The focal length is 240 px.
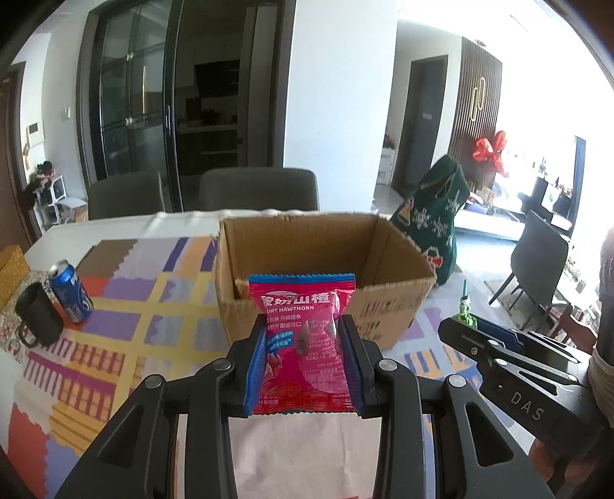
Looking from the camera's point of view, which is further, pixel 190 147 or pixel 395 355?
pixel 190 147

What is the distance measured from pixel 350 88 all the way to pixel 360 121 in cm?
21.5

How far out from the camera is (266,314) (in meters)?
0.11

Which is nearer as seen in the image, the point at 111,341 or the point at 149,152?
the point at 111,341

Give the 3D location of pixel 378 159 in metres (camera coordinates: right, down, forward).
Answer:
(0.460, -0.630, 1.324)

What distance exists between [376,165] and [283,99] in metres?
0.69

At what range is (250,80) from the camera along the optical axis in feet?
3.76

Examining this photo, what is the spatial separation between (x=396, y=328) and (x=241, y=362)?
0.25 m

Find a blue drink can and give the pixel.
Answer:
(71,290)

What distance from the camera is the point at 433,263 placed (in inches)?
16.00

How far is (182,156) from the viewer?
282.5 cm

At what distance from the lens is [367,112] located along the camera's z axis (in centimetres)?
113.4

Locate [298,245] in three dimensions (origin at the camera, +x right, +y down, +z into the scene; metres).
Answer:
(-0.009, -0.022, 0.337)

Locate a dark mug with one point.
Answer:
[38, 319]

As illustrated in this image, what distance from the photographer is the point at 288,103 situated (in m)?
1.07

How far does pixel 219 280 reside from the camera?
0.20 metres

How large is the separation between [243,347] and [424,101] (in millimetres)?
3698

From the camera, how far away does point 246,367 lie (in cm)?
7.7

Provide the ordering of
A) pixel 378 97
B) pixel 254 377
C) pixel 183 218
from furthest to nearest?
pixel 378 97
pixel 183 218
pixel 254 377
